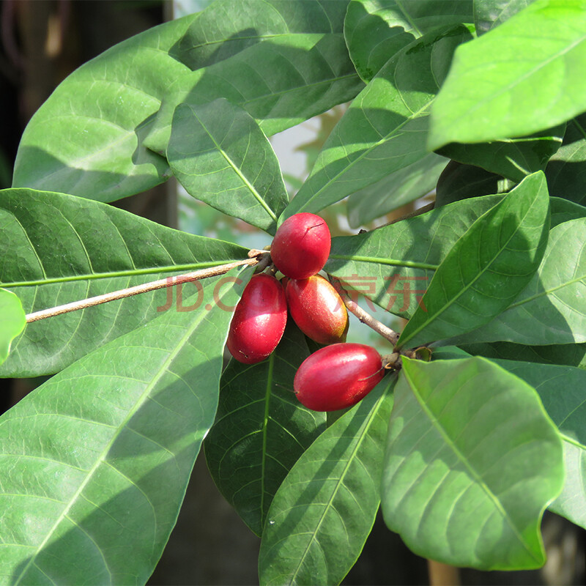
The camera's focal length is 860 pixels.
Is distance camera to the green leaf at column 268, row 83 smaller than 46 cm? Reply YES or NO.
YES
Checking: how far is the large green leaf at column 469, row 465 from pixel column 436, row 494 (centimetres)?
Close to 0.9 cm.
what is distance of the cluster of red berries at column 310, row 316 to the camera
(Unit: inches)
I'd estimate 8.8 in.
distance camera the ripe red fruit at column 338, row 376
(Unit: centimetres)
The ripe red fruit at column 338, row 376 sits about 20.8 cm away.
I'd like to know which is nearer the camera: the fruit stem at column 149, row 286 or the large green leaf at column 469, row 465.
The large green leaf is the nearer one.
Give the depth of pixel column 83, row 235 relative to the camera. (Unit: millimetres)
Roughly 225 mm from the viewpoint.
